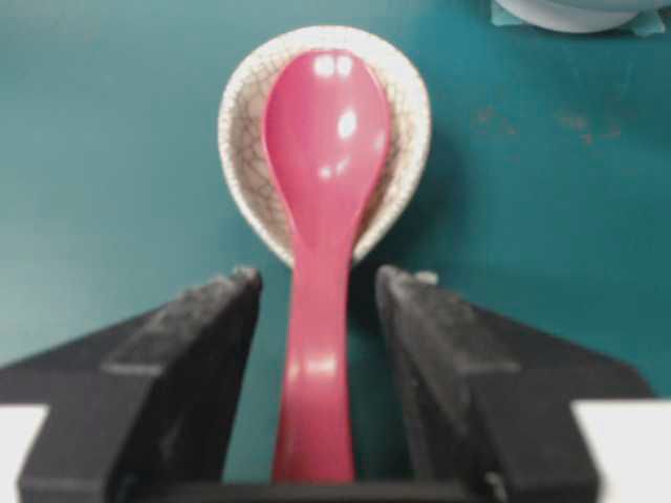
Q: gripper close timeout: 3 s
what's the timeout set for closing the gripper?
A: 3 s
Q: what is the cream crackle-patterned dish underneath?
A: The crackle-patterned dish is under the bowl end of the pink spoon.
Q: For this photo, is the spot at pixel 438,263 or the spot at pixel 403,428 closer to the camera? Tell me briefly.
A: The spot at pixel 403,428 is nearer the lens.
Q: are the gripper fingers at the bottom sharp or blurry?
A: Blurry, out of focus
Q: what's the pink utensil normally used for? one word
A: Eating
